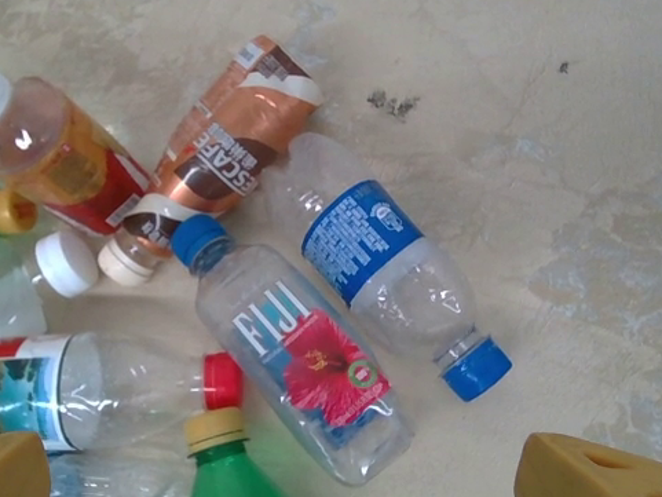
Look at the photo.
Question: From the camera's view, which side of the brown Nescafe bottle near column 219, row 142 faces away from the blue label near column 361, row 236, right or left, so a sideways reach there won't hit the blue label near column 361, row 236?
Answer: Left

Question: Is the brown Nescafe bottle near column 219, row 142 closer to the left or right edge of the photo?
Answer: Left

